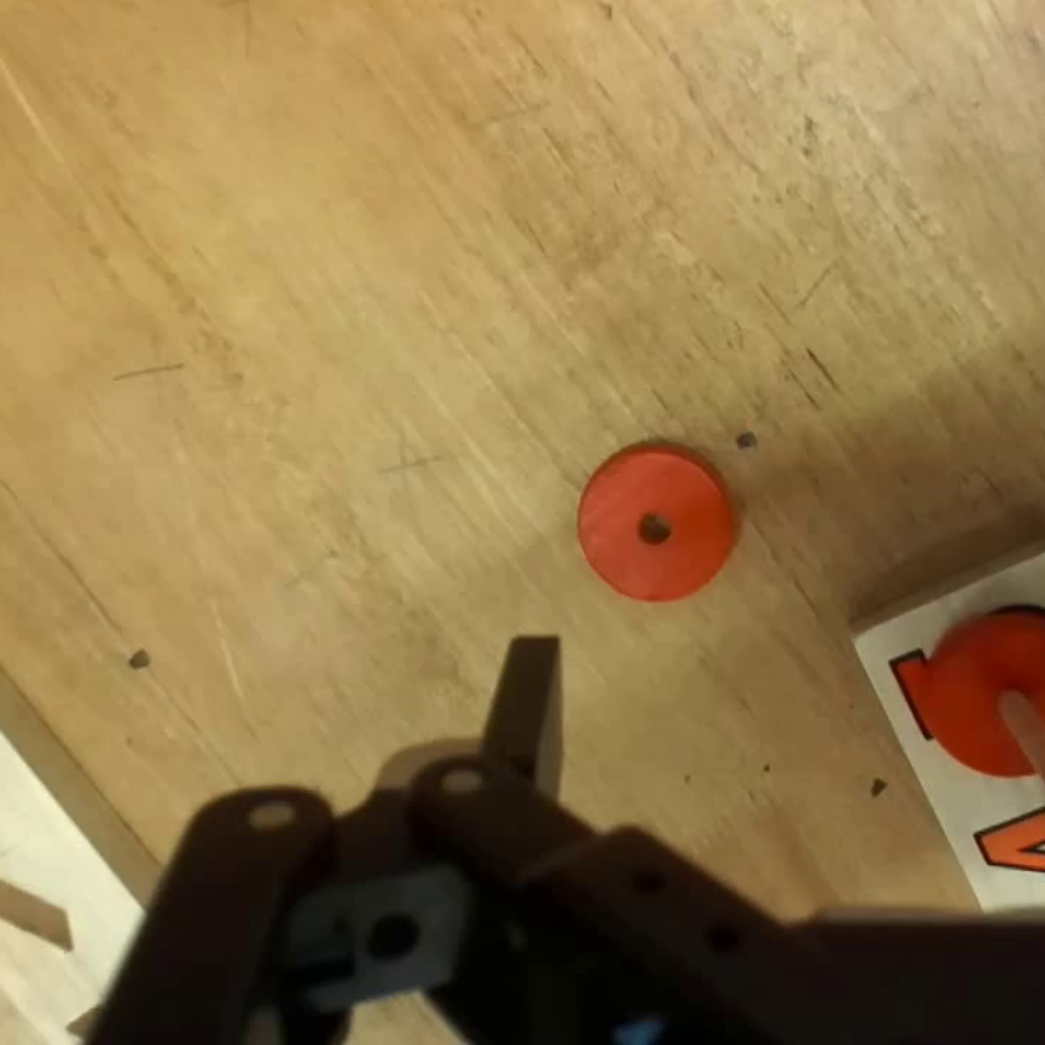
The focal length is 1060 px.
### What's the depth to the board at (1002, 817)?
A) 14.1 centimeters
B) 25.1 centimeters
B

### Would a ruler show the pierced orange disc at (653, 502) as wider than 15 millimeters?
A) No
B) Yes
B

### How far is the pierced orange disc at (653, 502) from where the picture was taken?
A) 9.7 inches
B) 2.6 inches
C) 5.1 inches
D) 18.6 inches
A

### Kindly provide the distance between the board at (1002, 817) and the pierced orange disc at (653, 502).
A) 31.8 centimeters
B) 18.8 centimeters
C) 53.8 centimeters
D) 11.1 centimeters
D

